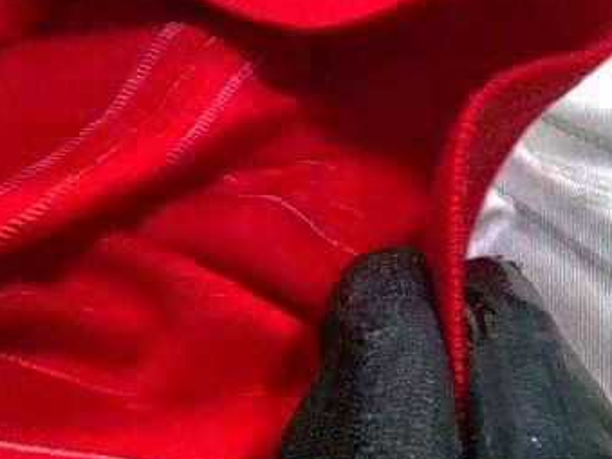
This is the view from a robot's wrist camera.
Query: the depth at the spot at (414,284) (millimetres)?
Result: 76 mm
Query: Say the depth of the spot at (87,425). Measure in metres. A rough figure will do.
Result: 0.10 m
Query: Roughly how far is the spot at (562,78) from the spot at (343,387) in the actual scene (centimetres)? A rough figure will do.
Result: 4 cm
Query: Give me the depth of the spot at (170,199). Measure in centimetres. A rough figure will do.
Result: 11 cm
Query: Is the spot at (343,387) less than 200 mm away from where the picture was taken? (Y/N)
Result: Y
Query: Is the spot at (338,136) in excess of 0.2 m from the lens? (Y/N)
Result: N
